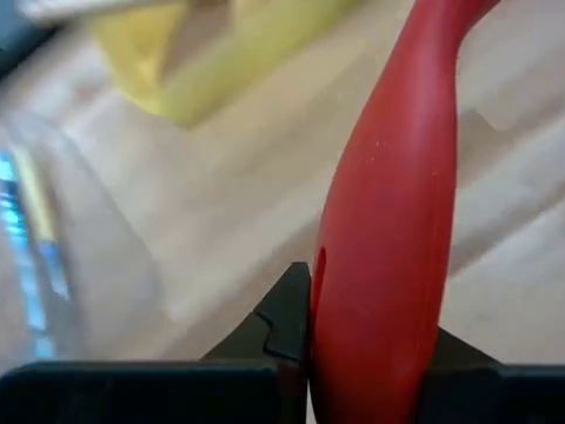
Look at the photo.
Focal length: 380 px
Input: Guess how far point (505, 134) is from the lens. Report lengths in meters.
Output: 0.257 metres
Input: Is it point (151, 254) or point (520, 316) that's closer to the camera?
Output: Point (520, 316)
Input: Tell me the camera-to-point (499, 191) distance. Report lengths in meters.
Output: 0.251 metres
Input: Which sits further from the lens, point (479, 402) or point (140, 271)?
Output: Point (140, 271)
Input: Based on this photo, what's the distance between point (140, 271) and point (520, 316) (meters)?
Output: 0.272 metres
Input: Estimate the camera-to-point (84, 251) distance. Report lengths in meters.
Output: 0.319 metres
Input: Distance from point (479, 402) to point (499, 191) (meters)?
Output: 0.251 metres
